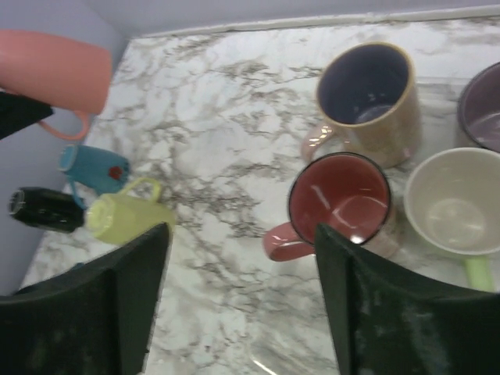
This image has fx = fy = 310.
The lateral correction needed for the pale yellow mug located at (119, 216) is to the left.
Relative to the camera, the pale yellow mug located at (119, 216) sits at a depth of 42.1 centimetres.
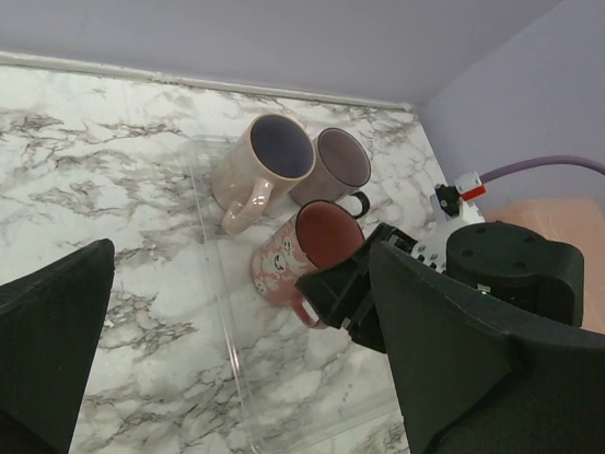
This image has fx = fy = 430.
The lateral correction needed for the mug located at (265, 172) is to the right.
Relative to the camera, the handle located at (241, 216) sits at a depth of 46.1 centimetres.
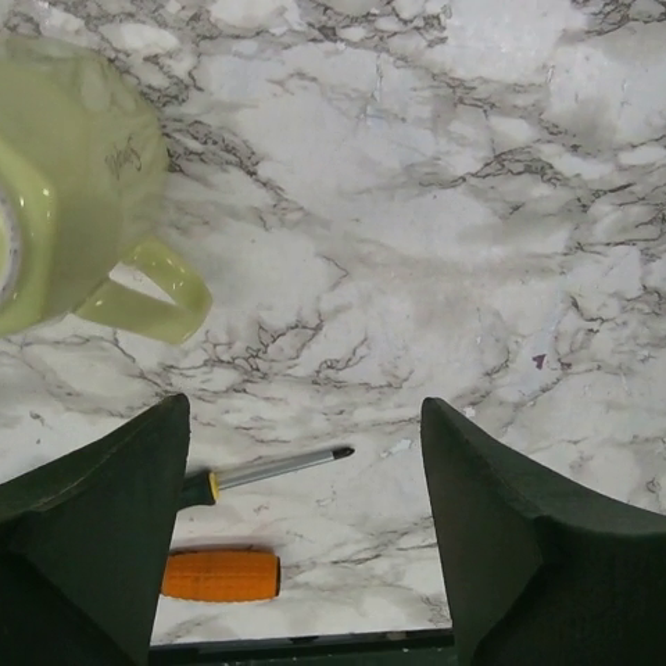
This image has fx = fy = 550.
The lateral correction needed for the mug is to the left.
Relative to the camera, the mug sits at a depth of 11.6 centimetres.
